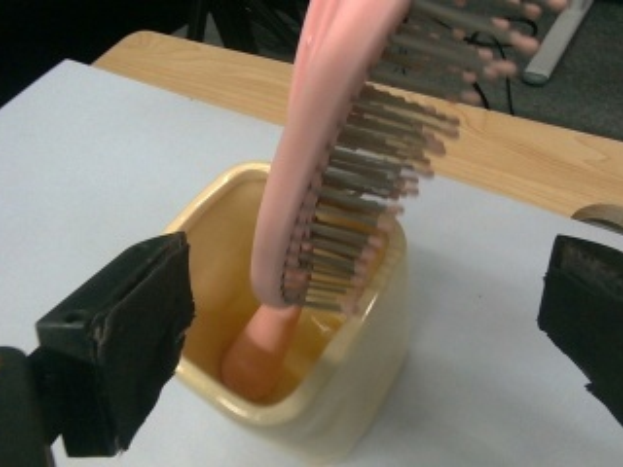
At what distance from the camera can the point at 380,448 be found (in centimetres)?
20.3

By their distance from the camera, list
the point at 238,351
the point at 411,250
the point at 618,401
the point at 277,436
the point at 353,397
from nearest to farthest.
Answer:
1. the point at 618,401
2. the point at 277,436
3. the point at 353,397
4. the point at 238,351
5. the point at 411,250

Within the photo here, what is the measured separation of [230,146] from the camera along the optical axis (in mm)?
345

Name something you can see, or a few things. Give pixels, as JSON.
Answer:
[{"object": "bristles", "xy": [378, 146]}]

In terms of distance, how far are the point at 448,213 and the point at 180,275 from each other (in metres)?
0.219

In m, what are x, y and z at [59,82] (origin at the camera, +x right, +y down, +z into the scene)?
(-0.267, -0.160, 0.452)

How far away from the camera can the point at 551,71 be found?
1.154 meters

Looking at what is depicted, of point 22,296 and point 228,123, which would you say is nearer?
point 22,296

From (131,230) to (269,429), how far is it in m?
0.237

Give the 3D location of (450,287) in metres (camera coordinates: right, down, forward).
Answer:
(0.081, 0.031, 0.243)

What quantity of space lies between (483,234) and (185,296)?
0.215m

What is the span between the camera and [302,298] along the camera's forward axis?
11.3cm

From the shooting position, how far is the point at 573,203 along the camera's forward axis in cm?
28.1

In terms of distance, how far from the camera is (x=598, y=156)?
29.7cm

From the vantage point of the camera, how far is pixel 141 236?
0.308m

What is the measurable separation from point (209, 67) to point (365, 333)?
0.405 m

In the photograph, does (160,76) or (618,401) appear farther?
(160,76)

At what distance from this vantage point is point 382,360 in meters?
0.169
